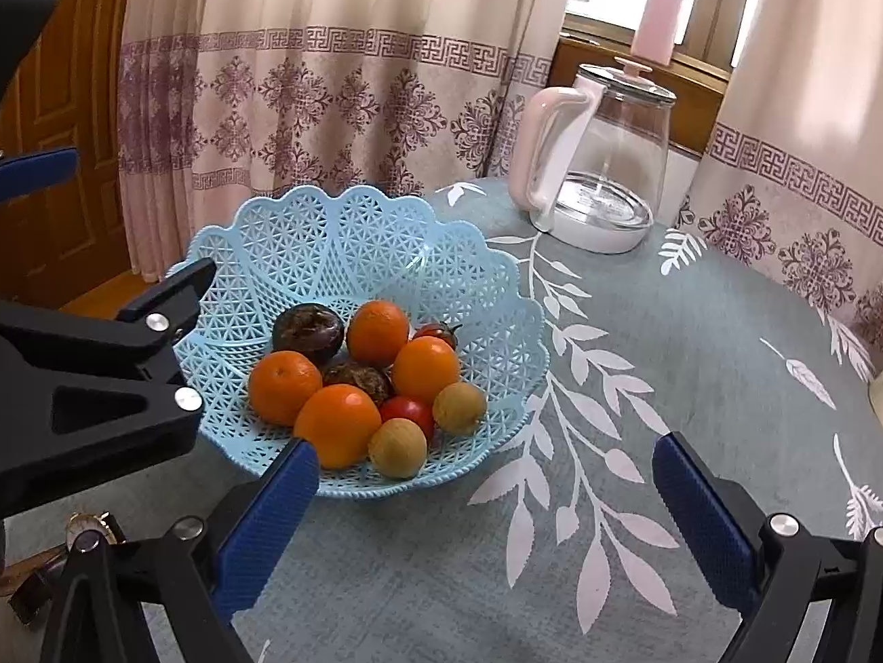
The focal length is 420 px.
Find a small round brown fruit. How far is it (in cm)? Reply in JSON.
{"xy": [461, 403], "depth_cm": 19.9}
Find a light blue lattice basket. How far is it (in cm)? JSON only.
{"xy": [303, 246], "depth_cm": 26.9}
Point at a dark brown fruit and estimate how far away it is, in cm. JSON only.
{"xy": [310, 329], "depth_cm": 22.1}
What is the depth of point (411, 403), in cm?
20.2
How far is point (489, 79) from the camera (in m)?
0.56
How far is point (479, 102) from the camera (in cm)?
58.3
